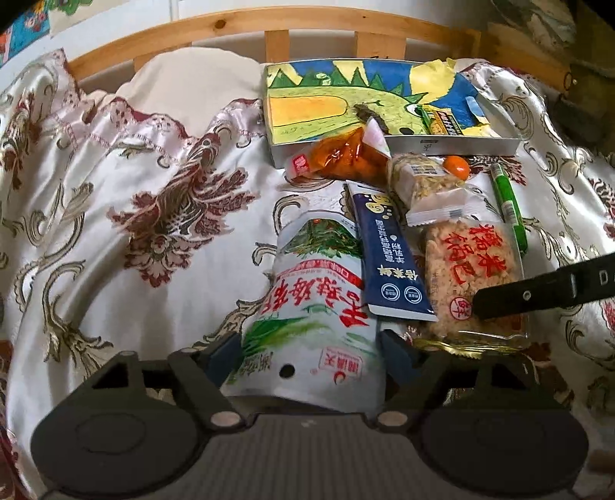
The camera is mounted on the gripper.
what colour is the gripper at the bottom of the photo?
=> it's black.
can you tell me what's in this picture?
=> a black gripper is in front of several packets and a box with a colourful picture on it, all on a patterned cloth with a wooden rail behind.
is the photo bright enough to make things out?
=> yes, it's well lit and things are easy to see.
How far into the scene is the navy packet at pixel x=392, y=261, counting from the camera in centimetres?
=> around 18.4cm
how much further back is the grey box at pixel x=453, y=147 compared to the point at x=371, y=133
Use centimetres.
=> around 5.4cm
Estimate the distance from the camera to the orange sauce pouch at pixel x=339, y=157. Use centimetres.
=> around 27.3cm
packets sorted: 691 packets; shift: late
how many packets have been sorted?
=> 691 packets
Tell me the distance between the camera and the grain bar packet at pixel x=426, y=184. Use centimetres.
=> around 19.9cm
